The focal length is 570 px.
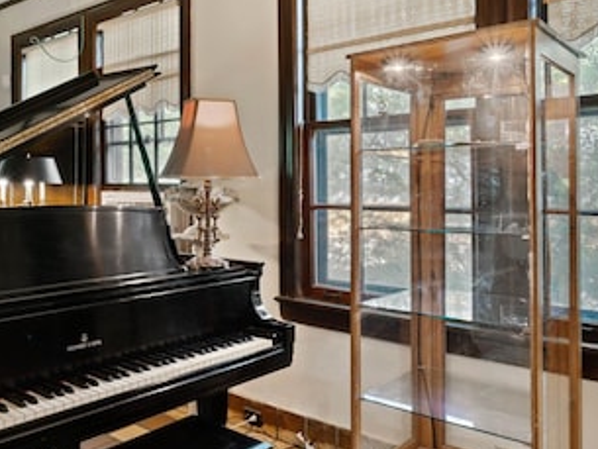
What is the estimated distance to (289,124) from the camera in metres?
3.00

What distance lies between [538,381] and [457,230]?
0.64m

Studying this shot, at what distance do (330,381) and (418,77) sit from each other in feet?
5.07

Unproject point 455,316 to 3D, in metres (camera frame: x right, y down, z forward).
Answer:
(0.62, 0.36, 2.39)

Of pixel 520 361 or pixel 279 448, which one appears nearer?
pixel 520 361

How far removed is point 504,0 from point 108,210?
1756 millimetres

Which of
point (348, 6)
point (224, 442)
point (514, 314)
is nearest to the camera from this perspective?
point (224, 442)

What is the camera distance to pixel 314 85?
2917 mm

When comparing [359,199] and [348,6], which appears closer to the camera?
[359,199]

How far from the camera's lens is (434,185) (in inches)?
93.1

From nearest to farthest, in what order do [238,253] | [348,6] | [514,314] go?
[514,314], [348,6], [238,253]

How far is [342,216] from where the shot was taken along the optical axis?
9.60 ft

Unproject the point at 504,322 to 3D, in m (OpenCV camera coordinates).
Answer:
(0.76, 0.36, 2.22)

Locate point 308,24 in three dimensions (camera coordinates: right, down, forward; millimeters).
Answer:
(45, -1047, 2932)

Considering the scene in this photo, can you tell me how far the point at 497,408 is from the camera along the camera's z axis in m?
2.28

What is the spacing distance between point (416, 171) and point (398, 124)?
0.22 meters

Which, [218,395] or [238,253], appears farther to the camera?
[238,253]

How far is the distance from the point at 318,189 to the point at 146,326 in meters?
1.39

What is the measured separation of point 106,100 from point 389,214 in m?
1.20

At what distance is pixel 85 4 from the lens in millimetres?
4128

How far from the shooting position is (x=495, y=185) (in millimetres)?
2179

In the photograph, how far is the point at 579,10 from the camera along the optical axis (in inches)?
86.2

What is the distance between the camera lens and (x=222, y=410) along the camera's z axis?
2.18 metres
